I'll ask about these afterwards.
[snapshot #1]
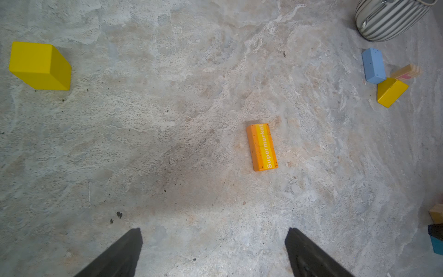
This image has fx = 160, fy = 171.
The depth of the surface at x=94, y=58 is 7 in.
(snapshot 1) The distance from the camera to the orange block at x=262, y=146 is 8 in.
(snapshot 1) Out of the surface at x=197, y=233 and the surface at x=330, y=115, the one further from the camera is the surface at x=330, y=115.
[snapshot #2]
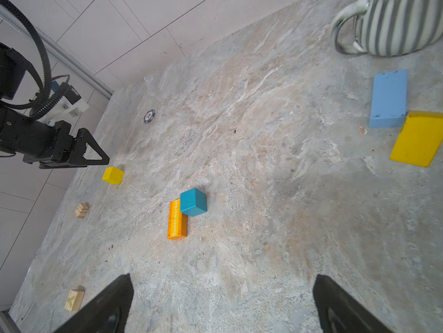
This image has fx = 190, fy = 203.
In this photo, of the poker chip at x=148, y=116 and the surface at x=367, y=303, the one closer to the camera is the surface at x=367, y=303.
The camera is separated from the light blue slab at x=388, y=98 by 8 in.
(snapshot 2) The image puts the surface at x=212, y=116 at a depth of 15 in.
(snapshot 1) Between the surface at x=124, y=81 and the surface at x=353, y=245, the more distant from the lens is the surface at x=353, y=245.
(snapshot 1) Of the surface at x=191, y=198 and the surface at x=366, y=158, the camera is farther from the surface at x=366, y=158.
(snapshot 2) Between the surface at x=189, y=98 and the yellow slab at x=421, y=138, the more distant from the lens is the surface at x=189, y=98.
